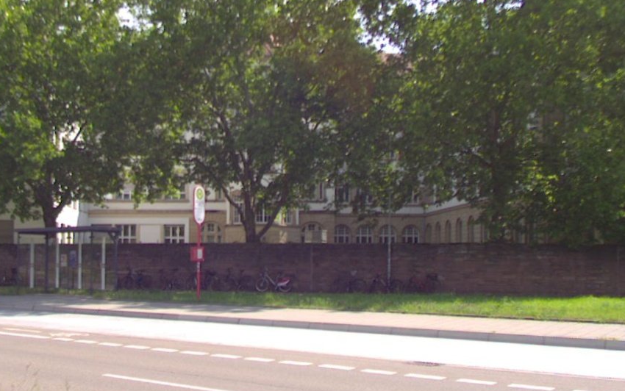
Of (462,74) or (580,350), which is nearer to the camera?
(580,350)

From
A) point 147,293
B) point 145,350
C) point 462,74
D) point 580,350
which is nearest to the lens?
point 145,350

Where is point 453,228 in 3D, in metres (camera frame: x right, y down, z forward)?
(11.51, 2.81, 64.22)

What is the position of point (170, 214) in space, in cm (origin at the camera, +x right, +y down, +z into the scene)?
(-1301, 163, 6606)

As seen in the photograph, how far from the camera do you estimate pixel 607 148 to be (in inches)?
1236

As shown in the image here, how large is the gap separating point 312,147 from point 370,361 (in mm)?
18359

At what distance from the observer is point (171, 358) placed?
11.7 metres

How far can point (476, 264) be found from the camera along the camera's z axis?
112 ft

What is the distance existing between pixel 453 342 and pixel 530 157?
21622mm

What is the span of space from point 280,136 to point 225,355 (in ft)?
55.5

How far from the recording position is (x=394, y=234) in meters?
72.6

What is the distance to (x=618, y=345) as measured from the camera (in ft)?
44.7

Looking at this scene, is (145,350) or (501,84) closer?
(145,350)

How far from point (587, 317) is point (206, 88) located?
1919 centimetres

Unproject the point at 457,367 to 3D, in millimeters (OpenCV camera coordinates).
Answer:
(2153, 2536, 11466)

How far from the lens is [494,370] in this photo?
1139 cm

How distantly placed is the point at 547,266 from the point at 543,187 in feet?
17.0

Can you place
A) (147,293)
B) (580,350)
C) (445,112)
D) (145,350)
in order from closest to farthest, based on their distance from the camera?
(145,350), (580,350), (147,293), (445,112)

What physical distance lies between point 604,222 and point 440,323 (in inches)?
764

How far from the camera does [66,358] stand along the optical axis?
11.2 metres

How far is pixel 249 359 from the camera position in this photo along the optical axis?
39.1 ft

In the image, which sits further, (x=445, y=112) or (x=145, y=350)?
(x=445, y=112)

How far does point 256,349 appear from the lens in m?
13.6
